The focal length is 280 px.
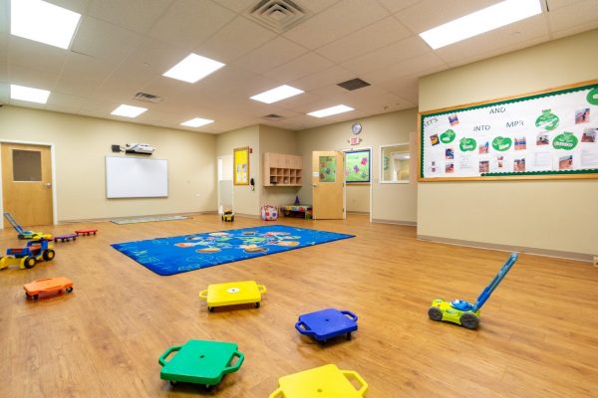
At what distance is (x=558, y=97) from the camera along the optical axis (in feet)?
12.0

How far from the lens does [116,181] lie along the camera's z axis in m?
7.93

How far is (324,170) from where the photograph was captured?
8117 millimetres

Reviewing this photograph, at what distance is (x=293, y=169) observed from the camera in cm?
928

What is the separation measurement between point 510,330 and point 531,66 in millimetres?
3841

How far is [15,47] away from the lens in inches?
149

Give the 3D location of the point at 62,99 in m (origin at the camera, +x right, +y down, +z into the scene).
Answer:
(-5.12, -2.17, 5.97)

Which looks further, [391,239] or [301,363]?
[391,239]

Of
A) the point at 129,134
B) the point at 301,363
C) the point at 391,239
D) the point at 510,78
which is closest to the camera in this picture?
the point at 301,363

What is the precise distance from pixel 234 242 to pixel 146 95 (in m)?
3.76

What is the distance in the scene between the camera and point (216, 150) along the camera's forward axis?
10195 mm

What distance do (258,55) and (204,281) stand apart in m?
3.23

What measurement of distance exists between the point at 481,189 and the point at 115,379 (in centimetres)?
487

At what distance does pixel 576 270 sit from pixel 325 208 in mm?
5425

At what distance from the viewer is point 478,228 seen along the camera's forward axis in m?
4.32

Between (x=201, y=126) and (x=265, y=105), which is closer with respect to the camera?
(x=265, y=105)

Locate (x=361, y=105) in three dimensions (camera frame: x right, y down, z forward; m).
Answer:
(1.50, -2.25, 6.66)

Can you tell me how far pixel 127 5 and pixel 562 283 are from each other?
17.4ft

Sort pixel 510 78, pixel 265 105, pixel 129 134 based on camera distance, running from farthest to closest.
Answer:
pixel 129 134 > pixel 265 105 > pixel 510 78

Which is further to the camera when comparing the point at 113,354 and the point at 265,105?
the point at 265,105

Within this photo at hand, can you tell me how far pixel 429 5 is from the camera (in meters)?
2.96

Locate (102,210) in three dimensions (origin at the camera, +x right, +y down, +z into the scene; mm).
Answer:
(-5536, 322, 7762)

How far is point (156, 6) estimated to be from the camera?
296 cm
